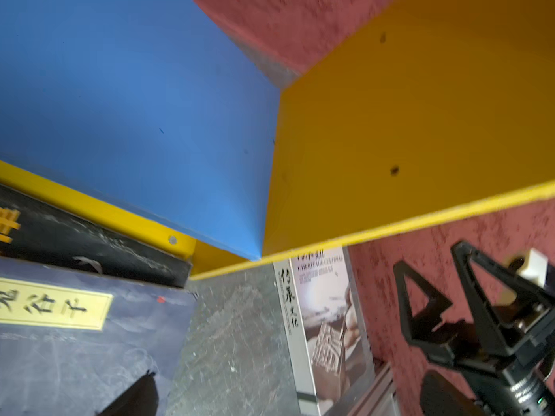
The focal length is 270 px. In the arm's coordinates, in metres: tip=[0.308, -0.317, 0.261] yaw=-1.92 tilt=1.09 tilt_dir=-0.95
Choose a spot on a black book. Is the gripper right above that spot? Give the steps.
Black book: pixel (44, 234)
Where the gripper would land: (102, 362)
Offset right in the image ≈ -0.060 m
Offset up in the image ≈ 0.095 m
Image right, in the arm's axes = (cos(yaw), sin(yaw)) = (cos(-1.92), sin(-1.92)) = (-0.342, -0.940)
Image up, in the arm's axes = (-sin(yaw), cos(yaw)) = (0.940, -0.342)
Move = offset right * image right + offset up * image up = -0.060 * (-0.342, -0.940) + 0.095 * (0.940, -0.342) = (0.110, 0.024) m
Target = tip + move = (0.308, -0.317) + (0.110, 0.024) = (0.418, -0.293) m
Length of the move = sqrt(0.110^2 + 0.024^2) = 0.113 m
Lined up (within 0.02 m)? 0.113 >= 0.02, so no
